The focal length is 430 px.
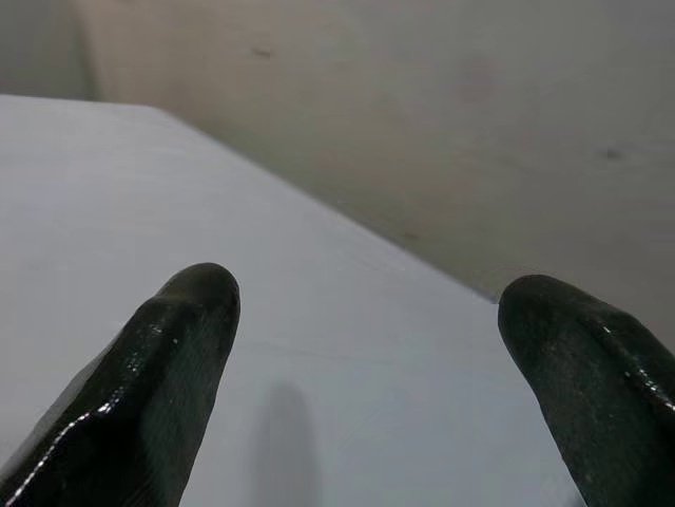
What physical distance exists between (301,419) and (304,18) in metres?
0.789

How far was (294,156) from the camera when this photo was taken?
2.726 ft

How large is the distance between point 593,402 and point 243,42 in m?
0.936

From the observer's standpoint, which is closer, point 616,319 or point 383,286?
point 616,319

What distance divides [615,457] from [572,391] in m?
0.012

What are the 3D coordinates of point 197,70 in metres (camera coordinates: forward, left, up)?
(0.996, 0.341, 0.426)

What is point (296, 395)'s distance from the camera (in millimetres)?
189

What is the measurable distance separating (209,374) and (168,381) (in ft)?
0.059

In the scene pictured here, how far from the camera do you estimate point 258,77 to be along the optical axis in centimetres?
84.6

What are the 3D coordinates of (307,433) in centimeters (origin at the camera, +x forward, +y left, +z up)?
(17.0, 1.4, -7.2)

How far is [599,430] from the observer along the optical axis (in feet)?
0.226

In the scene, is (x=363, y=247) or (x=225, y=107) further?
(x=225, y=107)

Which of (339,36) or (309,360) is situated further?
(339,36)

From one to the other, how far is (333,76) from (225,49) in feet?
0.912

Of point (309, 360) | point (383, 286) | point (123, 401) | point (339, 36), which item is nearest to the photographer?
point (123, 401)

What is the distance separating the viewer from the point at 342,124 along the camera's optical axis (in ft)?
2.614

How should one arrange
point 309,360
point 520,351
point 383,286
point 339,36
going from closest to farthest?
point 520,351 → point 309,360 → point 383,286 → point 339,36

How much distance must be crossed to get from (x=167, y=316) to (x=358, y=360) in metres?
0.158

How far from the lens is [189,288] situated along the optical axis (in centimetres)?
8.0

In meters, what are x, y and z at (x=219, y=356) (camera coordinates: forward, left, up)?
(0.088, 0.026, -0.022)

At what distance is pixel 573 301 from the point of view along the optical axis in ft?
0.262

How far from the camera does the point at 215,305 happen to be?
0.082m

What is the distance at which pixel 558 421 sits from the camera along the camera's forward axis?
8.0 centimetres
